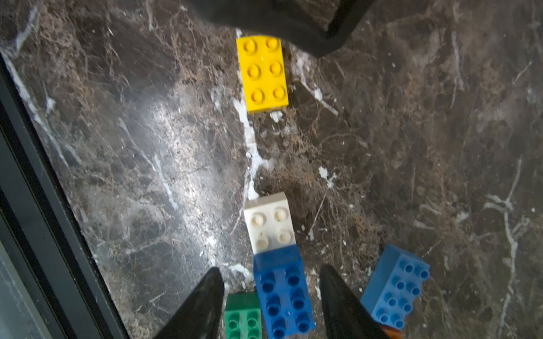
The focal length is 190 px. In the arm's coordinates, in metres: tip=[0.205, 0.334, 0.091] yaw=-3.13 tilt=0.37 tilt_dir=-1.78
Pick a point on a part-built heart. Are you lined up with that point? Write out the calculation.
Part-built heart: at (270, 226)
Going straight down, the gripper lands at: (267, 240)
Offset right in the picture ≈ 0.002 m
Offset up in the picture ≈ 0.009 m
Picture right, in the arm's axes = (cos(yaw), sin(yaw)) = (cos(-3.13), sin(-3.13)) = (-1.000, -0.012)
Picture up, in the arm's axes = (-sin(yaw), cos(yaw)) = (0.012, -1.000)
Move = offset right × picture right + offset up × picture up = 0.002 × (-1.000, -0.012) + 0.009 × (0.012, -1.000) = (-0.002, -0.009) m
Goal = tip + move = (0.205, 0.334) + (-0.002, -0.009) = (0.203, 0.325) m
Length of the move = √((-0.002)² + (-0.009)²) = 0.009 m
Lined up (within 0.02 m)? 0.009 < 0.02, so yes
